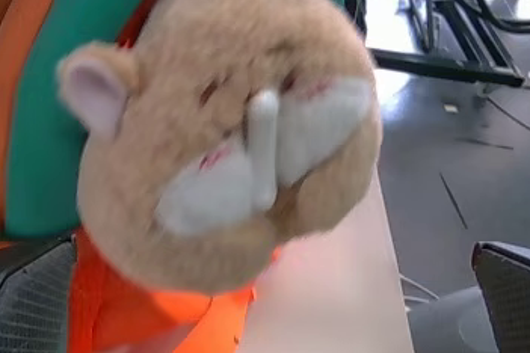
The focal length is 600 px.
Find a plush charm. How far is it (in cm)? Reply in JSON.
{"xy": [233, 122], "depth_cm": 11.8}
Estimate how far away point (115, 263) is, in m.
0.132
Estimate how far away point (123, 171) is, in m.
0.122
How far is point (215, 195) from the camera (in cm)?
12.2
